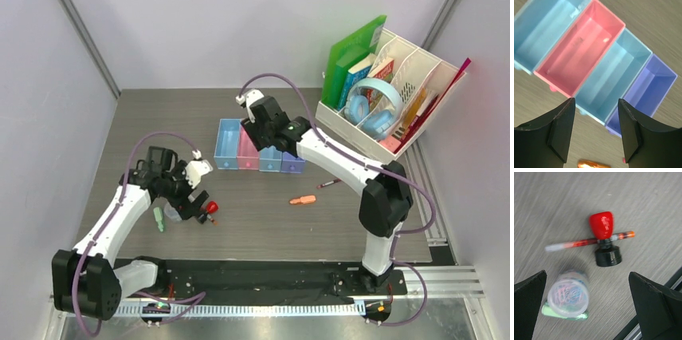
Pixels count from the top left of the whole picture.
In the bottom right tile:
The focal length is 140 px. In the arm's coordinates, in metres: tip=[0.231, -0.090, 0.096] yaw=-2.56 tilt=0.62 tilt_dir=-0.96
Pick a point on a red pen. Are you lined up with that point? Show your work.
Red pen: pixel (574, 243)
Where the gripper would land if it went straight down: (590, 254)
Offset right in the image ~ -0.025 m
Offset up in the image ~ 0.020 m
Image right, in the arm's axes = (cos(yaw), sin(yaw)) = (cos(-2.56), sin(-2.56)) = (-0.836, -0.549)
Image up, in the arm's axes = (-sin(yaw), cos(yaw)) = (0.549, -0.836)
Move = offset right * image right + offset up * image up = -0.025 * (-0.836, -0.549) + 0.020 * (0.549, -0.836) = (0.032, -0.003) m
Goal = tip + move = (0.231, -0.090) + (0.032, -0.003) = (0.263, -0.093) m
Length of the move = sqrt(0.032**2 + (-0.003)**2) = 0.032 m
Lined up (within 0.02 m)? 0.032 >= 0.02, so no
